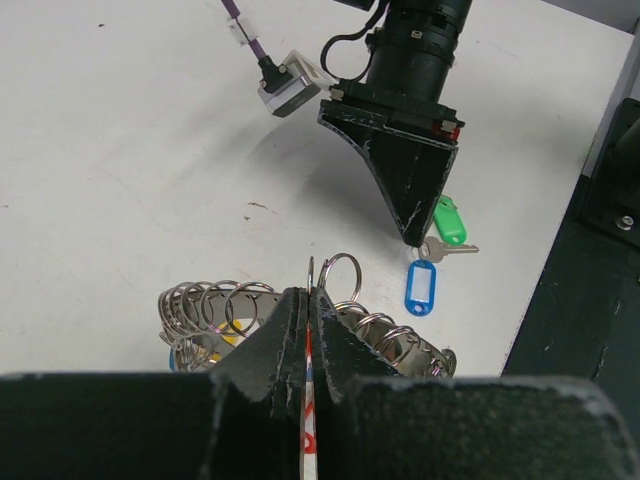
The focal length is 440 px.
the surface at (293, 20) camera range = 52.4 cm.
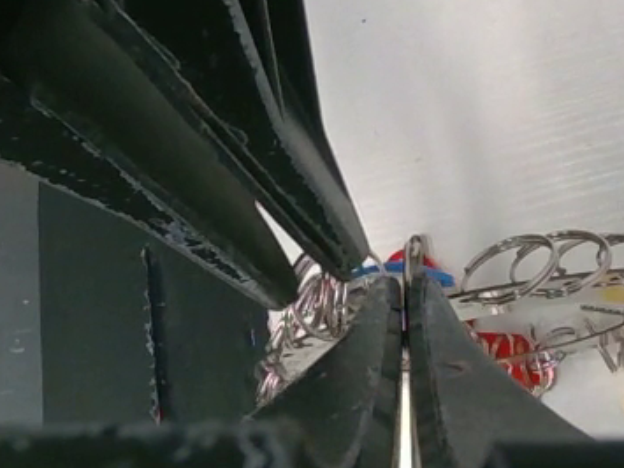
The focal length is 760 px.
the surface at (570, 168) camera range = 30.7 cm.
